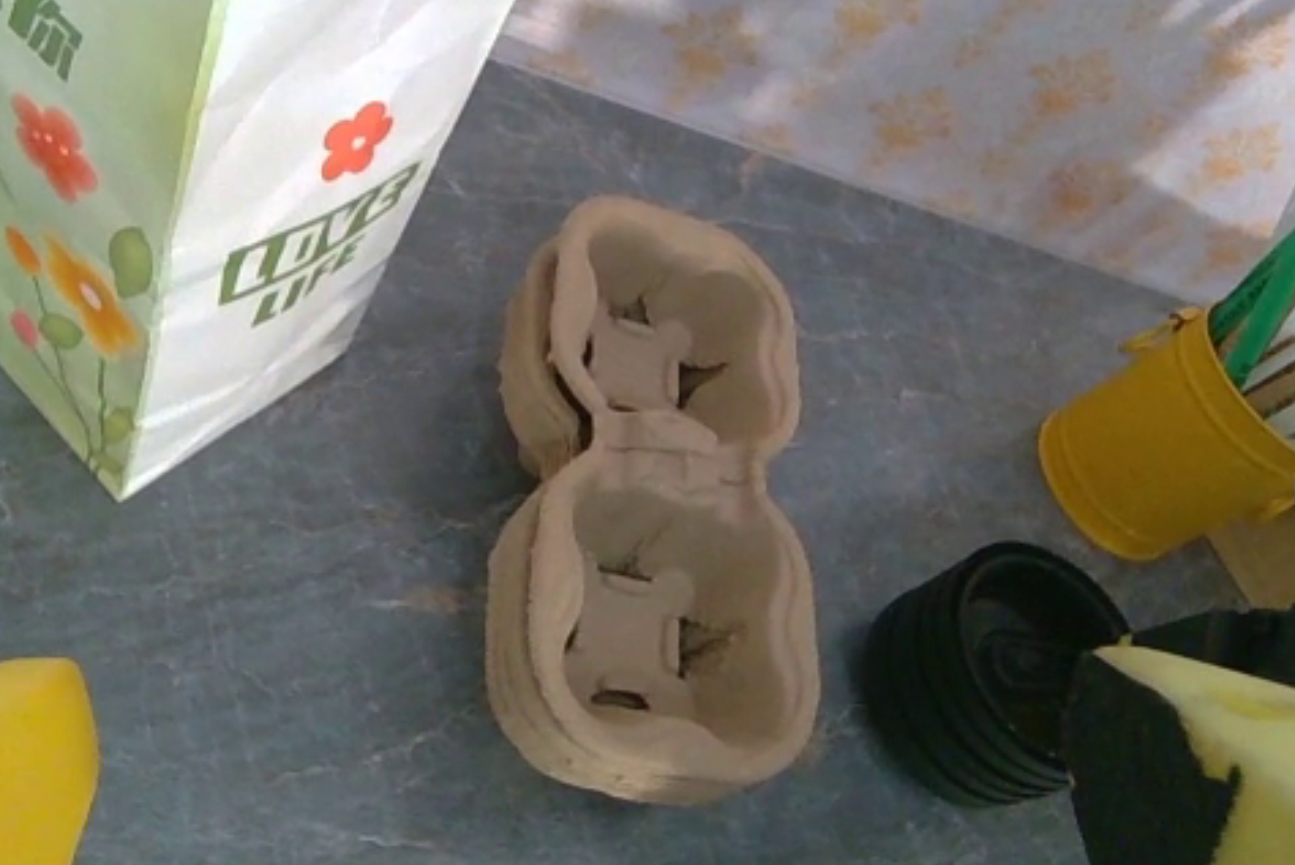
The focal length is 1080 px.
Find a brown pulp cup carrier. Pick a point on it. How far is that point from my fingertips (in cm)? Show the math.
Where the fingertips would meet: at (572, 708), depth ≈ 9.4 cm
Brown pulp cup carrier: at (655, 675), depth ≈ 37.8 cm
Ahead = object depth - fingertip depth = 37.8 - 9.4 = 28.4 cm
Right of the fingertips ≈ 3.3 cm
Down from the fingertips ≈ 9.4 cm
Straight-line distance = √(ahead² + right² + down²) = √(28.4² + 3.3² + 9.4²) = 30.1 cm
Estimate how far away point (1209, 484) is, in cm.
51.8
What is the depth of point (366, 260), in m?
0.370
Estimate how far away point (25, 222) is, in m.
0.304
